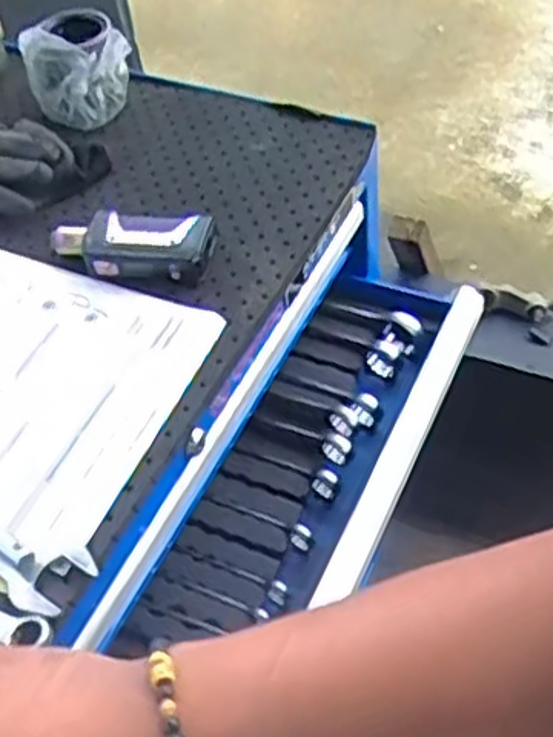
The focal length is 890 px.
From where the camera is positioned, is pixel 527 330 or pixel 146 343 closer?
pixel 146 343

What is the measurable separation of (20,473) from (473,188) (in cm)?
177.5

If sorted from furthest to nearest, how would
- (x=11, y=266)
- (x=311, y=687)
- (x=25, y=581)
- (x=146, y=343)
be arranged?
(x=11, y=266) → (x=146, y=343) → (x=25, y=581) → (x=311, y=687)

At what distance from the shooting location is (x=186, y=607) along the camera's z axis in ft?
2.234

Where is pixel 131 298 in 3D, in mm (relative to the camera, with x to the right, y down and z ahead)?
(-107, -52, 670)

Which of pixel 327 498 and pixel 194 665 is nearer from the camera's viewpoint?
pixel 194 665

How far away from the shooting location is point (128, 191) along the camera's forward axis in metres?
0.762

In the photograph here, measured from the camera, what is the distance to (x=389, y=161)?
7.308 ft

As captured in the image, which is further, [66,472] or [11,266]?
[11,266]

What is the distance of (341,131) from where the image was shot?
776mm

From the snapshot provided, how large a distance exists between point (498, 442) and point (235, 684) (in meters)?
1.044

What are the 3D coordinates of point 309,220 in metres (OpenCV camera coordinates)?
(0.027, -0.119, 0.713)

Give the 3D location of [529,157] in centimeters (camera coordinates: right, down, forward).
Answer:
(64.6, -54.0, 223.6)

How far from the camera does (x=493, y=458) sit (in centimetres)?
137.1

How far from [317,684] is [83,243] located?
427 millimetres

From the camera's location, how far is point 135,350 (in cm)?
63.3

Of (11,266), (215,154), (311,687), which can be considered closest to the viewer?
(311,687)

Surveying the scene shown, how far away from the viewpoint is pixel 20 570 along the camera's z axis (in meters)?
0.529

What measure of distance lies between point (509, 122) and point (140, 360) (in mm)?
2017

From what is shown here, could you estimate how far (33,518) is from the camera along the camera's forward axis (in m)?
0.549

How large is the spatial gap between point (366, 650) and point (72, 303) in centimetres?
39.2

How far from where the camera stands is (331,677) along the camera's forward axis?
14.34 inches

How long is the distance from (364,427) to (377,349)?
86 mm
